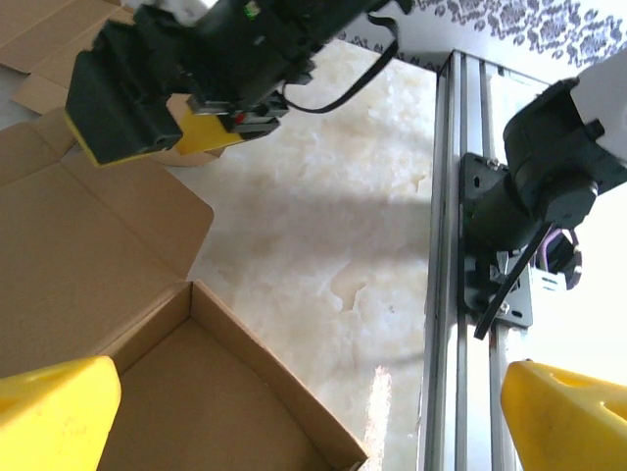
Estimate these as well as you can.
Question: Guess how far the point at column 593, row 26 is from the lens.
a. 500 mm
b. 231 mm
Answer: a

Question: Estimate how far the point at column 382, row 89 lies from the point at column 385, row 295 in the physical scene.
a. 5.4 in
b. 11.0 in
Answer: b

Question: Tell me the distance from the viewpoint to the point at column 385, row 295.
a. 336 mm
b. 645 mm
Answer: a

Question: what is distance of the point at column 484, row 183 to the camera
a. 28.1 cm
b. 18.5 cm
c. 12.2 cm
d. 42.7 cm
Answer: d

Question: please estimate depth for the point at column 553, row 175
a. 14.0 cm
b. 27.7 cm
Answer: b

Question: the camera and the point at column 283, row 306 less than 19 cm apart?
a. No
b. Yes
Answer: a

